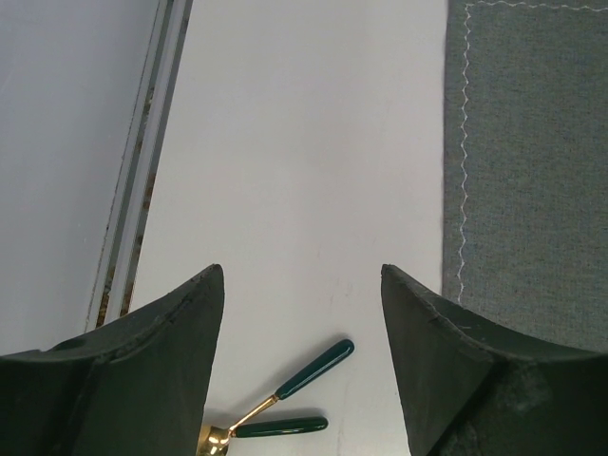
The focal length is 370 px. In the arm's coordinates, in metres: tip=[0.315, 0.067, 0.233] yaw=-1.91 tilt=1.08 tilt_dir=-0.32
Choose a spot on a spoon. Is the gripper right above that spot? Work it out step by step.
Spoon: at (214, 439)
Where the gripper would land: (313, 293)
Offset right in the image ≈ -0.093 m
Offset up in the image ≈ -0.133 m
Image right, in the arm's axes = (cos(yaw), sin(yaw)) = (cos(-1.91), sin(-1.91)) = (-0.333, -0.943)
Image up, in the arm's axes = (-sin(yaw), cos(yaw)) = (0.943, -0.333)
Move = offset right × image right + offset up × image up = -0.093 × (-0.333, -0.943) + (-0.133) × (0.943, -0.333) = (-0.094, 0.132) m
New position = tip + move = (0.315, 0.067) + (-0.094, 0.132) = (0.221, 0.199) m
Distance to move = √((-0.094)² + 0.132²) = 0.162 m
Lined up (within 0.02 m)? 0.162 ≥ 0.02, so no
